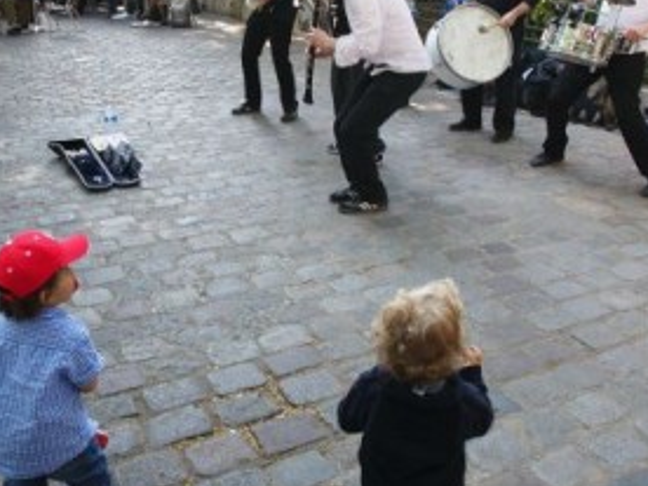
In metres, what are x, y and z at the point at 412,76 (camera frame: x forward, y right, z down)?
(4.87, 0.58, -1.12)

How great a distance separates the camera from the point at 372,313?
12.5 ft

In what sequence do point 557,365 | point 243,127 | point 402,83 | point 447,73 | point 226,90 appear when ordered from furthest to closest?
point 226,90 → point 243,127 → point 447,73 → point 402,83 → point 557,365

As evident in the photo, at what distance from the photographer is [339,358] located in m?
3.42

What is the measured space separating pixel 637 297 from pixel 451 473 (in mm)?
2492

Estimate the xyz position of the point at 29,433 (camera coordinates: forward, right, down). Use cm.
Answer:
(210, -86, 55)

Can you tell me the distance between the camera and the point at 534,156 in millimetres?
6401

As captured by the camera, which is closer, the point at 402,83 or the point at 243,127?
the point at 402,83

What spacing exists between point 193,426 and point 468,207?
294 cm

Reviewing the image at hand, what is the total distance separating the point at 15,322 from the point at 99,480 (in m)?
0.59

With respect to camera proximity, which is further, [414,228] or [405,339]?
[414,228]

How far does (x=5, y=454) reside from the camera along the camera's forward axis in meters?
2.13

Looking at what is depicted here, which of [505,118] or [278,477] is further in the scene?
[505,118]

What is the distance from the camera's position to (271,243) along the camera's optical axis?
4578 millimetres

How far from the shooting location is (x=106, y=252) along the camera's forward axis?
4353mm

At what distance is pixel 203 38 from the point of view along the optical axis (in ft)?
43.3

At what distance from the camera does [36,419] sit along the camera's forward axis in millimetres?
2097

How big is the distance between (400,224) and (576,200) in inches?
55.6

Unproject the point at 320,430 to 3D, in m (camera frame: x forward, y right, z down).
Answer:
(2.94, -0.02, 0.73)

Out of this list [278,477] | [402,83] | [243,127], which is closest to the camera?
[278,477]

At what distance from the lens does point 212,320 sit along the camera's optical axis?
3.68 m

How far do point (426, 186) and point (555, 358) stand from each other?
2355 mm

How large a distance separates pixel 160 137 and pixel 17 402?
4934mm
